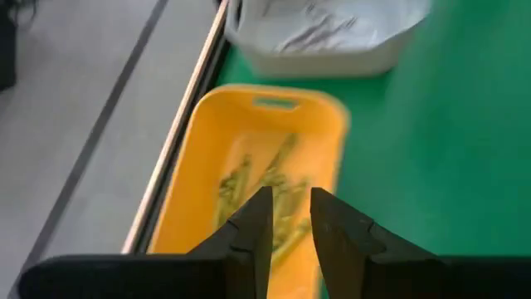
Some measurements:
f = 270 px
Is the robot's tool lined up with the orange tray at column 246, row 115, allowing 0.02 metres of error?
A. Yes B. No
B.
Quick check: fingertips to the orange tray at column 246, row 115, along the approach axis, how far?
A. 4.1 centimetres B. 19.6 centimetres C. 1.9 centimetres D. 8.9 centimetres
B.
